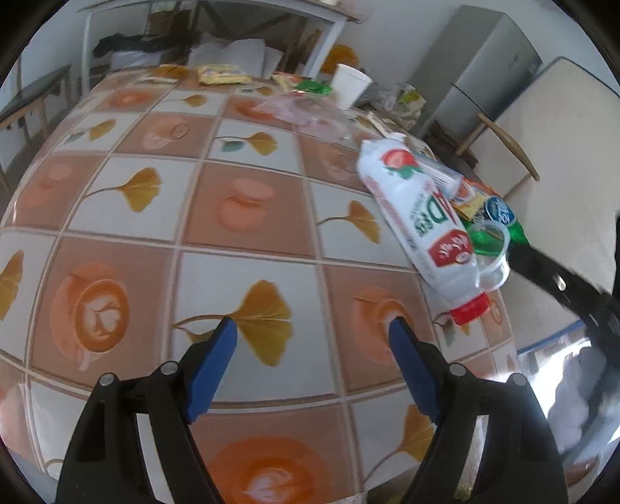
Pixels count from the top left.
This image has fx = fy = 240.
[request] Tell me the distance from the camera to the spot at 264,147. Tell me briefly.
[reply] 22.7 cm or so.
[request] Need to know how much deeper the spot at 283,85 is than the spot at 371,200. Tell me briefly.
[reply] Roughly 8.8 cm.
[request] Which has more distance from the camera: the spot at 385,261 or the spot at 155,375? Tell me briefly.
[reply] the spot at 385,261
